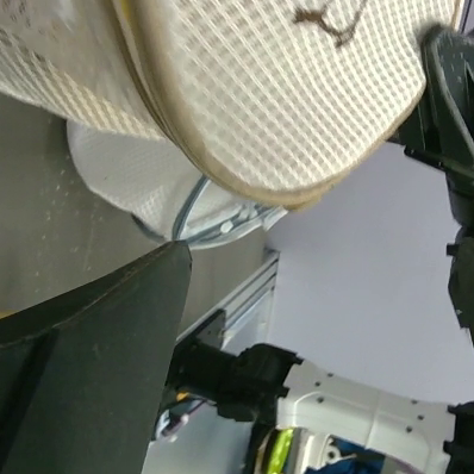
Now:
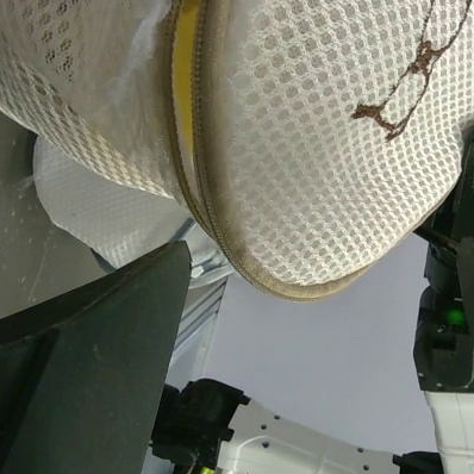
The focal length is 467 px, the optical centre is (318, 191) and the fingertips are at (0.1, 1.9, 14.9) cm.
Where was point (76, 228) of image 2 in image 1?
[109, 189]
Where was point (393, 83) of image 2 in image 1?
out of view
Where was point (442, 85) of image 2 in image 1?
out of view
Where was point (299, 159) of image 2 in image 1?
[246, 65]
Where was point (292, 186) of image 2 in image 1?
[243, 92]
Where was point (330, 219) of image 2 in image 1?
[289, 126]
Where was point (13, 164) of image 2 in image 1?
[51, 142]
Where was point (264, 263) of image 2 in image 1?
[228, 165]
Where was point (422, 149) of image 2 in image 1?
[376, 56]
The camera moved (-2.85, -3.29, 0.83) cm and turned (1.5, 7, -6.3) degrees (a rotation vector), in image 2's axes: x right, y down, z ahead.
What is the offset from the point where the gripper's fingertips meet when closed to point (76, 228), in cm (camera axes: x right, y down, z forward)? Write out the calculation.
Match in image 1: (109, 189)
Lens distortion: small
Corrected for the turn = (109, 189) rotated by (-1.5, -7, 6.3) degrees = (37, 174)
Parallax in y = 174 − 228 = -54 px
Pixels from centre = 174 − 191 = -17 px
Depth = (focal length × move down − pixels from centre × move ahead) ÷ parallax = (467 × (-3.29) − (-17) × 0.83) ÷ (-54) = (-1536.43 − (-14.11)) ÷ (-54) = -1522.32 ÷ (-54) = 28.2 cm
Right of the camera = (x − centre x) × depth ÷ focal length = (76 − 318) × 28.2 ÷ 467 = -14.6 cm
Down from the camera = (y − centre y) × depth ÷ focal length = (228 − 191) × 28.2 ÷ 467 = 2.2 cm
From the fingertips = (right, down, depth) − fingertips = (-14.6, 2.2, 28.2) − (0.1, 1.9, 14.9) = (-14.7, 0.3, 13.3) cm
Would closing now pinch that exact spot? no
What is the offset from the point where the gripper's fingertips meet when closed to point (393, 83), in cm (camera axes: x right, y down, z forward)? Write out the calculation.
Match in image 1: out of view, so can't triangulate
Depth ≈ 14.4 cm
Right of the camera = (x − centre x) × depth ÷ focal length = (393 − 318) × 14.4 ÷ 467 = 2.3 cm
Down from the camera = (y − centre y) × depth ÷ focal length = (83 − 191) × 14.4 ÷ 467 = -3.3 cm
From the fingertips = (right, down, depth) − fingertips = (2.3, -3.3, 14.4) − (0.1, 1.9, 14.9) = (2.2, -5.2, -0.5) cm
Would closing now pinch that exact spot? no
